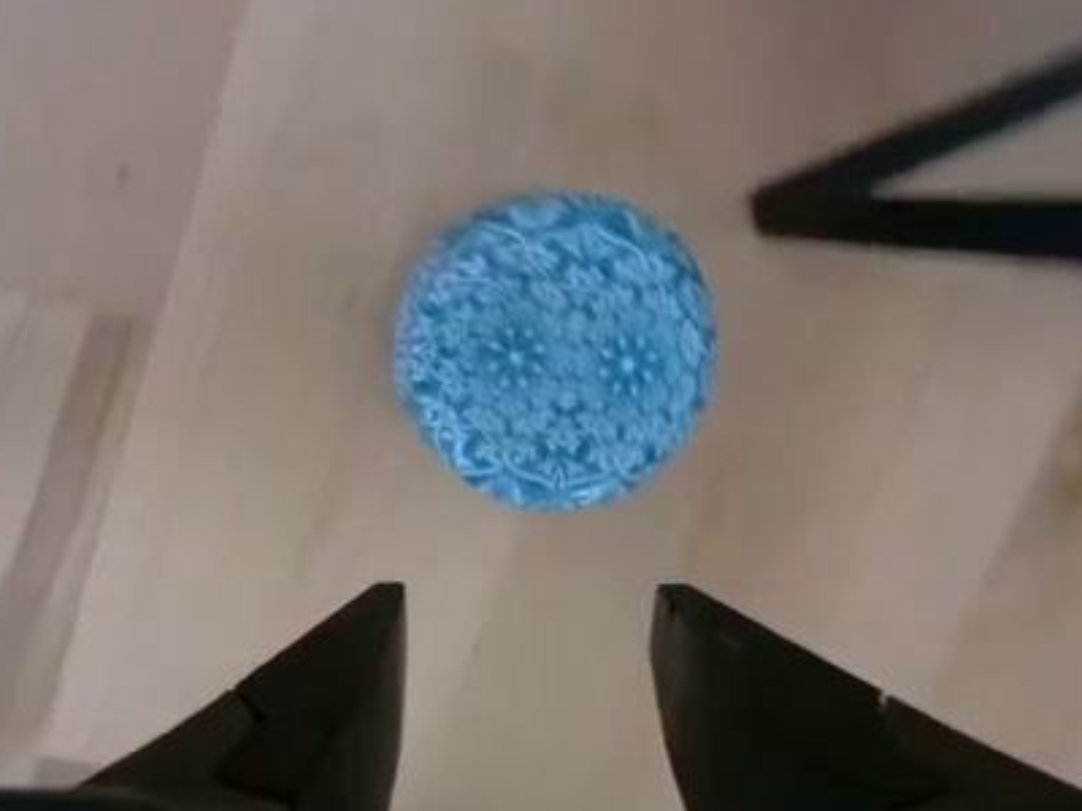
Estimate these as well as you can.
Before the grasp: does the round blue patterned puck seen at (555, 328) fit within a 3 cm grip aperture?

no

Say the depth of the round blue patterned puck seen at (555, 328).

I'd estimate 16.6 cm.

